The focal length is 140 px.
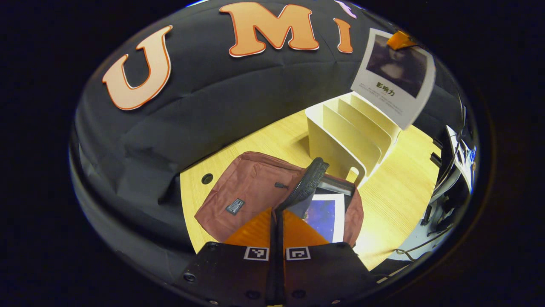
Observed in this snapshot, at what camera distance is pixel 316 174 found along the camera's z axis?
0.161 m

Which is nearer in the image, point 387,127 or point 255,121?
point 387,127

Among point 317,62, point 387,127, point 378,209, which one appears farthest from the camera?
point 317,62

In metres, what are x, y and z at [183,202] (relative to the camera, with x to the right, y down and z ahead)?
(-0.349, 0.210, 0.424)

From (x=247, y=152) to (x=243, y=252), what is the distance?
34.5 cm

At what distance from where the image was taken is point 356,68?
0.587 meters

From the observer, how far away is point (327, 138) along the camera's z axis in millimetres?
331

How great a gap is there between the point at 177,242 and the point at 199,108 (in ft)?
2.067

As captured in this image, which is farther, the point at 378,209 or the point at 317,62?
the point at 317,62

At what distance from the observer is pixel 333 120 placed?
38.6 centimetres

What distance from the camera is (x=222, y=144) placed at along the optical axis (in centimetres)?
55.5

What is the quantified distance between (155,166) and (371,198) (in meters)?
0.770

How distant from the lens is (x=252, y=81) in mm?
406

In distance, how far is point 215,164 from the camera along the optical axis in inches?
20.98

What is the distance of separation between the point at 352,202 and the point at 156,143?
0.631m

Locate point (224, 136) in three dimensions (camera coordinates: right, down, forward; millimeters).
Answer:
(-193, -89, 525)

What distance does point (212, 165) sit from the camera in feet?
1.740
